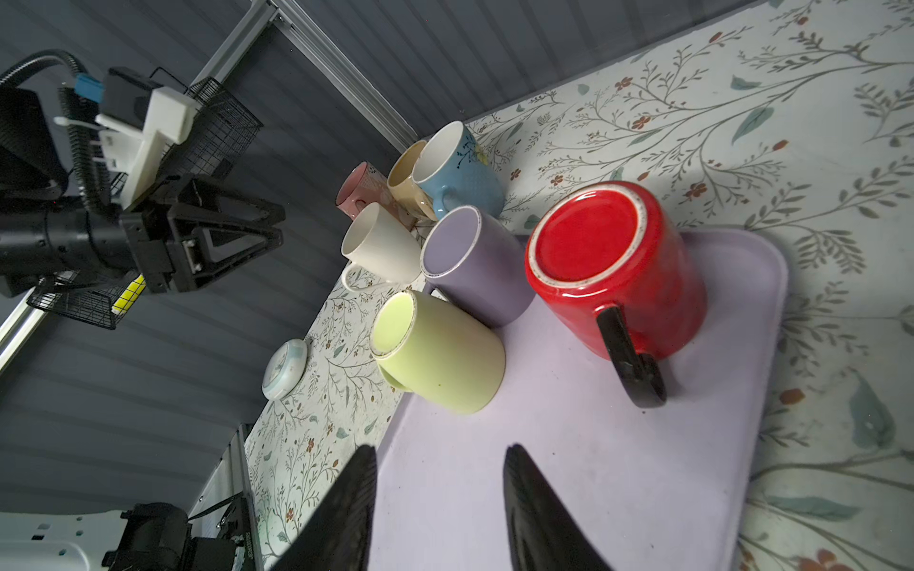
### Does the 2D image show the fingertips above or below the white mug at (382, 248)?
Below.

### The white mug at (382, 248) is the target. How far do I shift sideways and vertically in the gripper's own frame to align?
7.2 cm to the left / 6.9 cm down.

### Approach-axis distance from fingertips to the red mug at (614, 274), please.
~8.5 cm.

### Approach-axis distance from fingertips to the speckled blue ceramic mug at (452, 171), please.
~29.8 cm.

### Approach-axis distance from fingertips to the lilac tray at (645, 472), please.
~5.5 cm.

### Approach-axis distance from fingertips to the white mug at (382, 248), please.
~33.2 cm.

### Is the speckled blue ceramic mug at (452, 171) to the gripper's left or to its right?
Right.

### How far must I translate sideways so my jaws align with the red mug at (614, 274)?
9.2 cm to the right.

